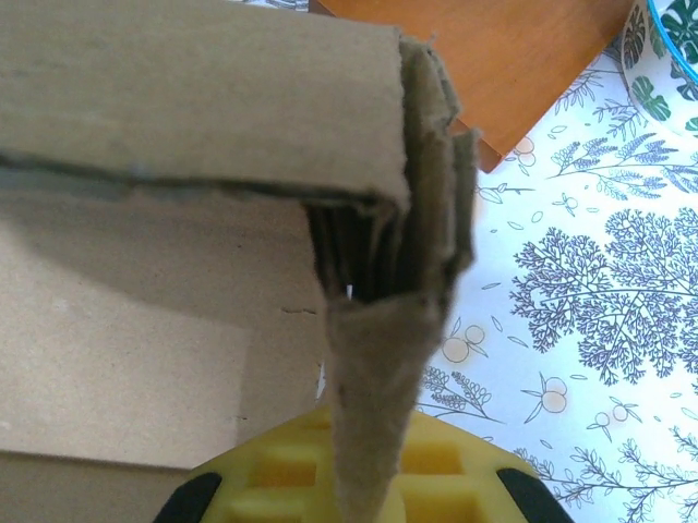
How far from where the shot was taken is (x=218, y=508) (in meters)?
0.056

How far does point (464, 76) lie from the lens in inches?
7.67

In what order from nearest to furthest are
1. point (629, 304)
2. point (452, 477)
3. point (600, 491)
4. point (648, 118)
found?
point (452, 477) < point (600, 491) < point (629, 304) < point (648, 118)

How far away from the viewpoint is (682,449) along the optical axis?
182mm

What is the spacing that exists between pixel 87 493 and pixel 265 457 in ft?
0.435

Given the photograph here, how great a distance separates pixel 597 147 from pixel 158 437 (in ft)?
0.781

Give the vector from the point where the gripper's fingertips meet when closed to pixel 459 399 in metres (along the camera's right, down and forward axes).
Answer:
(0.044, 0.022, 0.085)

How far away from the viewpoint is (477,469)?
6.4 centimetres

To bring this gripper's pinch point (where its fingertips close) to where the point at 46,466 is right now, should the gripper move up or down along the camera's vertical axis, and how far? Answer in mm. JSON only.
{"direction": "down", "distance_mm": 41}

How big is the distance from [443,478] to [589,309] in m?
0.163

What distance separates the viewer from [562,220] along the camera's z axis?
20.2 centimetres

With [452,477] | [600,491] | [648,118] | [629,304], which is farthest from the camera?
[648,118]

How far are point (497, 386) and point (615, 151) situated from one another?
0.135m

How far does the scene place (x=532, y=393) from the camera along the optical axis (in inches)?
7.15

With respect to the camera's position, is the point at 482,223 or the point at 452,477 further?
the point at 482,223

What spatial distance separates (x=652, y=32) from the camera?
0.562 ft

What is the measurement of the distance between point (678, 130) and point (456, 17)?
11.5 cm

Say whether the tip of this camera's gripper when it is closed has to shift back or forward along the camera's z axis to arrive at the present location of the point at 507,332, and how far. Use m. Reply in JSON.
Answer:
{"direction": "forward", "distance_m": 0.094}

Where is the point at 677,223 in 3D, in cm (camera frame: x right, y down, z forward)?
(16.1, -1.8, 20.8)

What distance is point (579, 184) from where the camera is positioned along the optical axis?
208mm

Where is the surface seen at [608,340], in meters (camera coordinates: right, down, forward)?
(0.116, 0.036, 0.191)

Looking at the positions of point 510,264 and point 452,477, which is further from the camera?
point 510,264

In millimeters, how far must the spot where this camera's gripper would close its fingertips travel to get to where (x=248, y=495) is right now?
38

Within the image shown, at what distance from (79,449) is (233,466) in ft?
0.424

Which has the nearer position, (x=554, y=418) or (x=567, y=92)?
(x=554, y=418)

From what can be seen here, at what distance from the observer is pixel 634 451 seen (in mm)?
180

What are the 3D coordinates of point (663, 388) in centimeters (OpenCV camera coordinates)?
(13.9, 5.7, 18.8)
